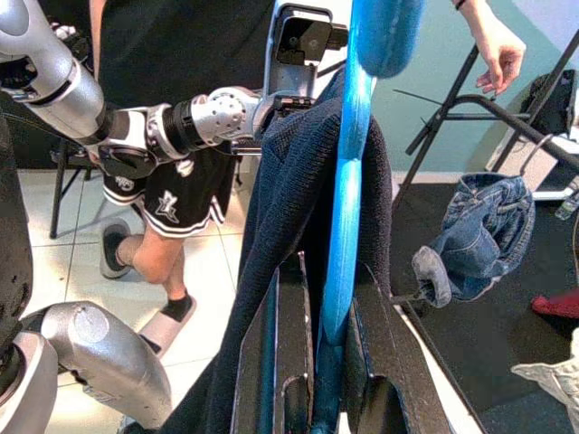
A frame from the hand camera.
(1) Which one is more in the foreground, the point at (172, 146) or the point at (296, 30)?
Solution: point at (296, 30)
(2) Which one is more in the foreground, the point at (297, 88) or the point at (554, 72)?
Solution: point at (297, 88)
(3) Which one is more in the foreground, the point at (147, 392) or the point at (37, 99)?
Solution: point at (37, 99)
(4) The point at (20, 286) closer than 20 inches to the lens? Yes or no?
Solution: yes
